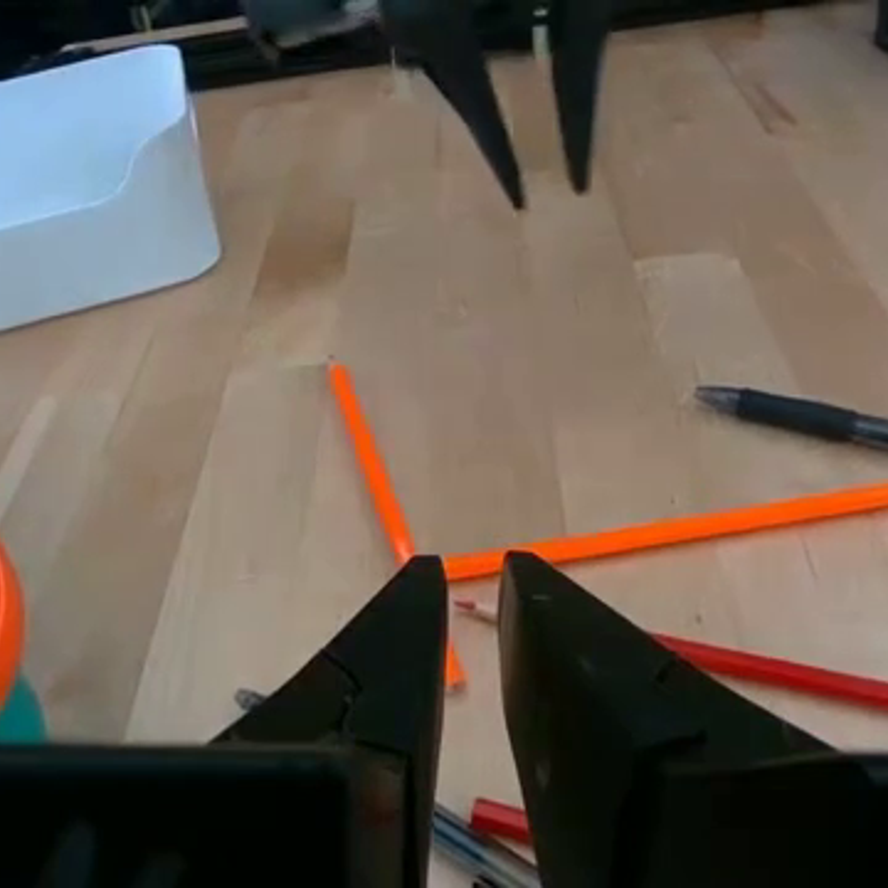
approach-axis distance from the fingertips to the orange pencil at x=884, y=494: 0.143 m
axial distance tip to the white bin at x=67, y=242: 0.305 m
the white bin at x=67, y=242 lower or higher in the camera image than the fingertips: higher
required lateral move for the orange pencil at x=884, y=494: right
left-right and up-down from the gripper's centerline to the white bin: left by 0.175 m; up by 0.019 m
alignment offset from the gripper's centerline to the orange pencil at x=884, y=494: right by 0.147 m; down by 0.046 m
